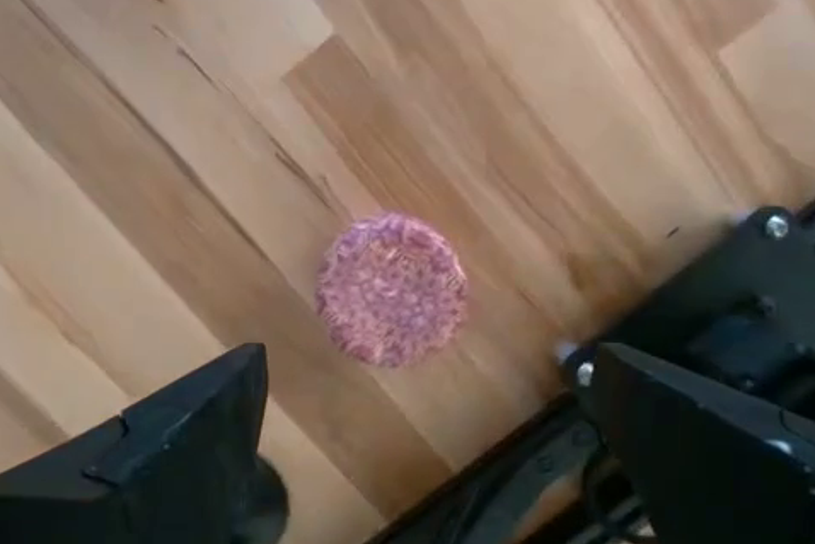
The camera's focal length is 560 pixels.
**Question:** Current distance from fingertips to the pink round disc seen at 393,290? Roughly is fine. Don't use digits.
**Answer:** Twelve centimetres.

